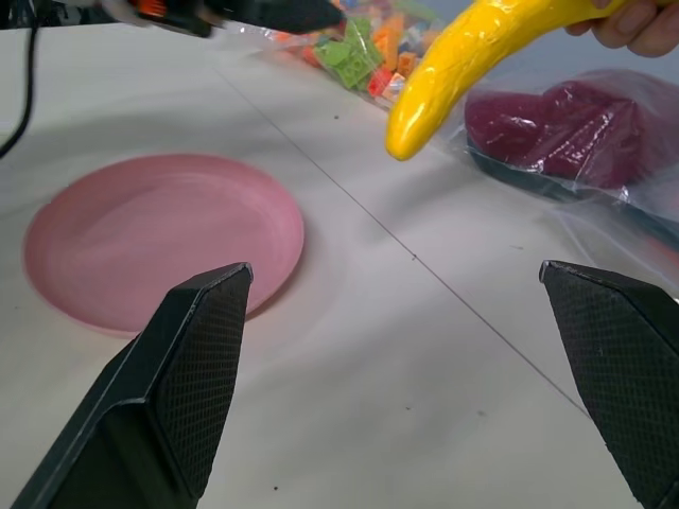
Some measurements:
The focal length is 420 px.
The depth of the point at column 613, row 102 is 418 mm.
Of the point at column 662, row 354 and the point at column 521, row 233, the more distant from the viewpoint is the point at column 521, row 233.
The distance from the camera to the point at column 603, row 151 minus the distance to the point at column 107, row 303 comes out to 137 mm.
